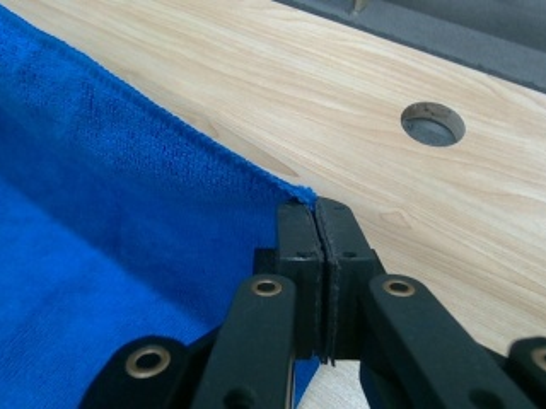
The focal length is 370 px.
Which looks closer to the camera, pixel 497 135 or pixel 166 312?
pixel 166 312

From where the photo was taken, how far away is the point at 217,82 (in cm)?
32.5

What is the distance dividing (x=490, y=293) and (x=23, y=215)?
0.995 ft

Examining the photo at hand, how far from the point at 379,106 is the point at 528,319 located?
0.18 metres

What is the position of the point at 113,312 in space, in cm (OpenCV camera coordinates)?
(-9.2, 6.2, 21.3)

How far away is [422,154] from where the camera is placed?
0.28 meters

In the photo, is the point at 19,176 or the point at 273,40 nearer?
the point at 19,176

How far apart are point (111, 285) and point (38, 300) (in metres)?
0.04

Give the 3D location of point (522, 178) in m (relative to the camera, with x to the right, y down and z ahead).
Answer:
(0.179, -0.019, 0.262)

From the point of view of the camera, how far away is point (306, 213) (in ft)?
0.34

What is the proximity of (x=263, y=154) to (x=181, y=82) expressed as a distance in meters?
0.11

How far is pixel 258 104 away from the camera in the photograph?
308mm

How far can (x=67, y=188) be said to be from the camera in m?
0.25

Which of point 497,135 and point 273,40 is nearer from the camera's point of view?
point 497,135

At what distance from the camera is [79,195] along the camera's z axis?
0.24 meters

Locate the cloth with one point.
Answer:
(87,256)

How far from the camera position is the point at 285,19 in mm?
376

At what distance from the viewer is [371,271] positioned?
7.7cm
